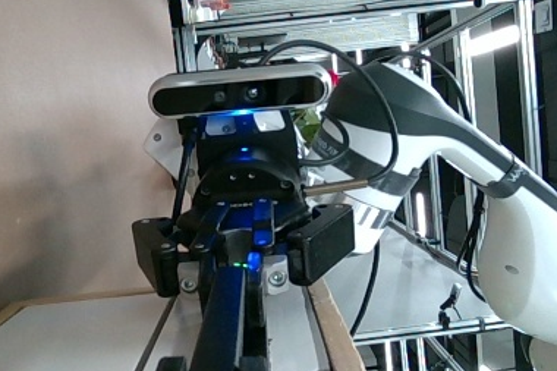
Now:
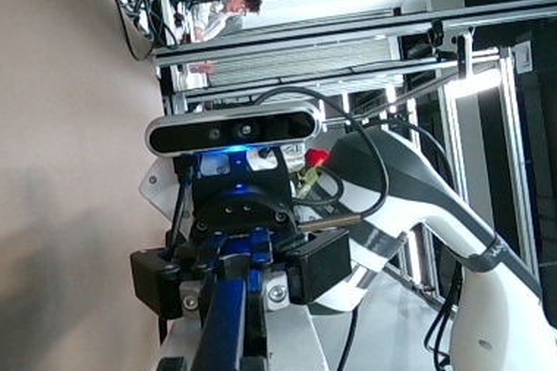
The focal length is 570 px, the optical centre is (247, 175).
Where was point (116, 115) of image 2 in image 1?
[120, 5]
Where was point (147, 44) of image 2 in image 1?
out of view
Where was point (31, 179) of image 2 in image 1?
[26, 13]
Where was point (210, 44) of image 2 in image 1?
out of view
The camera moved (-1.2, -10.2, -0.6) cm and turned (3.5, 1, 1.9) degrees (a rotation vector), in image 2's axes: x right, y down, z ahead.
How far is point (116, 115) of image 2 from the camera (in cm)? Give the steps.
In image 1: (120, 5)
Lens distortion: small
With the camera's turn undone = (120, 5) rotated by (-3.5, -1, -1.9) degrees = (107, 46)
Shift in y = 46 - 115 = -69 px
Pixels from centre = 46 - 175 = -129 px
Depth = (focal length * move down - pixels from centre * move ahead) / shift = (570 * (-10.2) - (-129) * (-0.6)) / (-69) = (-5814 - 77.4) / (-69) = -5891.4 / (-69) = 85.4 cm
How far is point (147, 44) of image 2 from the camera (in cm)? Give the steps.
In image 1: out of view, so can't triangulate
Depth by eye: about 128.1 cm
